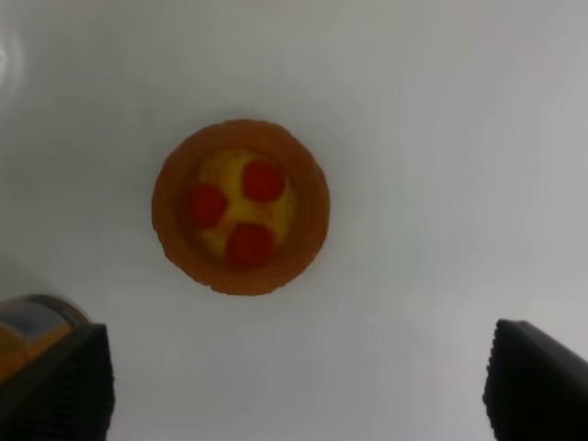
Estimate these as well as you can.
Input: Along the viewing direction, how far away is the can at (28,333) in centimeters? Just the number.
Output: 22.1
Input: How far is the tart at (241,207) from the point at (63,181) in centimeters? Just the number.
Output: 9.4
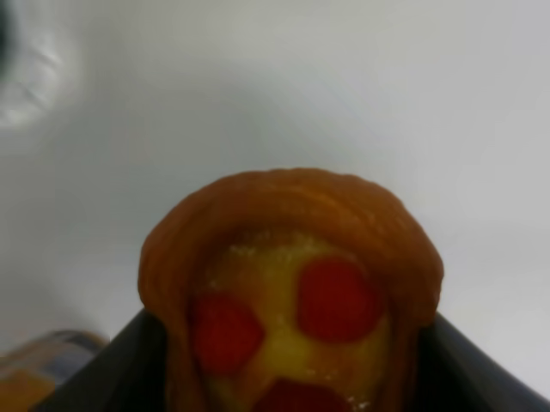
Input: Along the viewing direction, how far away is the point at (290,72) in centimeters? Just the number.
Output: 20.7
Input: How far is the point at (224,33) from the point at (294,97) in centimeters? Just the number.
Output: 3.7
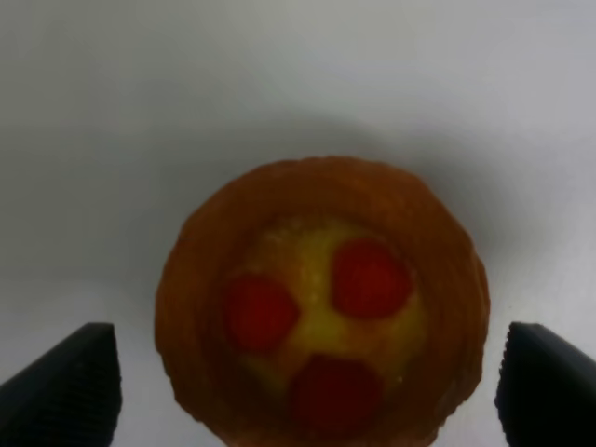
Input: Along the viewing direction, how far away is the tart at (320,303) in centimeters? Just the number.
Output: 11.8
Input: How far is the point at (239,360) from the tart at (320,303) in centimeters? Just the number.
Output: 2.2
